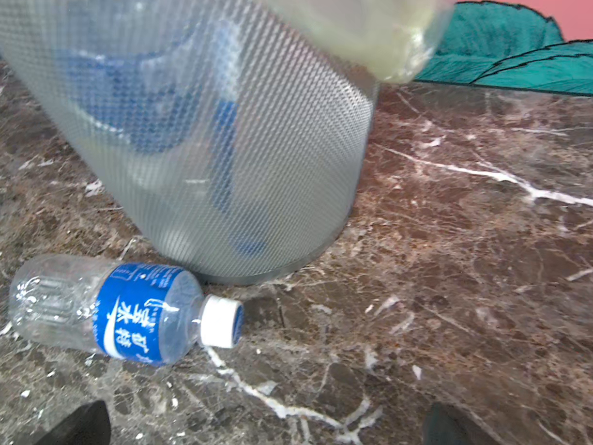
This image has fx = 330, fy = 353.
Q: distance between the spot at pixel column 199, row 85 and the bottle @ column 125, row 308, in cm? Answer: 13.8
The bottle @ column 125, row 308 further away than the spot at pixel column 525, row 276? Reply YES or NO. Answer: NO
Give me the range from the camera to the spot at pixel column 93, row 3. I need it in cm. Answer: 10.1
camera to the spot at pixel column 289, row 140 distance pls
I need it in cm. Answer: 17.3
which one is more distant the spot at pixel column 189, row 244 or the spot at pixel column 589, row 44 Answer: spot at pixel column 589, row 44
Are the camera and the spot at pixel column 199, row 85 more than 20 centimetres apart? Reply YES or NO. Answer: NO
